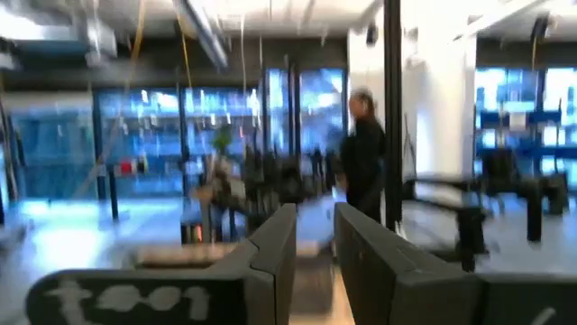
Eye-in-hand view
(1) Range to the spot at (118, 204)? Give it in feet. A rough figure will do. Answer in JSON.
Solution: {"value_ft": 15}
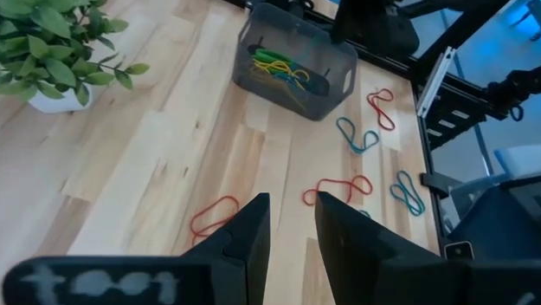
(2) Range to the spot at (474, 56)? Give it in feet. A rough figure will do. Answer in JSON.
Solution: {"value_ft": 9}
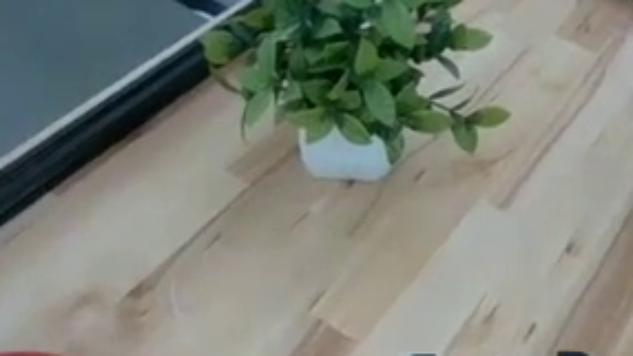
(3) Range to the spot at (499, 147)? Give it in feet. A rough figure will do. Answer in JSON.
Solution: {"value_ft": 2}
